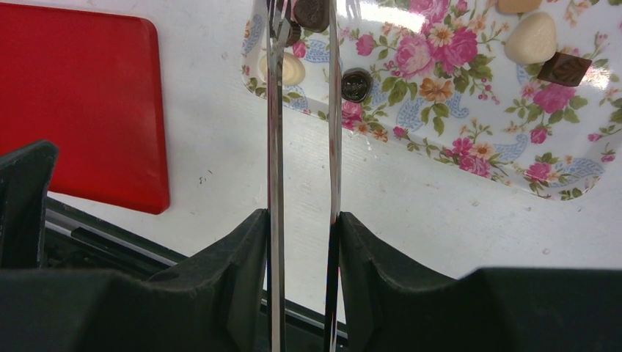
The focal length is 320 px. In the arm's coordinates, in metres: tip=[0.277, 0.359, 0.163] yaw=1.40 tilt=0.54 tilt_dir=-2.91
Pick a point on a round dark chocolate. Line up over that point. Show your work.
Round dark chocolate: at (355, 78)
Going straight down, the gripper lands at: (342, 134)
Error right in the picture ≈ 0.010 m
Error up in the picture ≈ 0.049 m
Picture right, in the arm's axes = (cos(yaw), sin(yaw)) = (cos(1.40), sin(1.40)) = (0.170, 0.985)
Picture up, in the arm's axes = (-sin(yaw), cos(yaw)) = (-0.985, 0.170)
Move = error right × picture right + error up × picture up = 0.010 × (0.170, 0.985) + 0.049 × (-0.985, 0.170) = (-0.047, 0.018) m
Goal = tip + move = (0.277, 0.359) + (-0.047, 0.018) = (0.230, 0.377) m
Length of the move = √((-0.047)² + 0.018²) = 0.050 m
Lined up already (within 0.02 m)? 0.050 ≥ 0.02, so no
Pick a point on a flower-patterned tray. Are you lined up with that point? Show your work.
Flower-patterned tray: at (460, 104)
Going straight down, the gripper lands at: (342, 134)
Error right in the picture ≈ 0.094 m
Error up in the picture ≈ 0.031 m
Picture right, in the arm's axes = (cos(yaw), sin(yaw)) = (cos(1.40), sin(1.40)) = (0.170, 0.985)
Picture up, in the arm's axes = (-sin(yaw), cos(yaw)) = (-0.985, 0.170)
Move = error right × picture right + error up × picture up = 0.094 × (0.170, 0.985) + 0.031 × (-0.985, 0.170) = (-0.015, 0.098) m
Goal = tip + move = (0.277, 0.359) + (-0.015, 0.098) = (0.262, 0.457) m
Length of the move = √((-0.015)² + 0.098²) = 0.099 m
Lined up (within 0.02 m)? 0.099 ≥ 0.02, so no
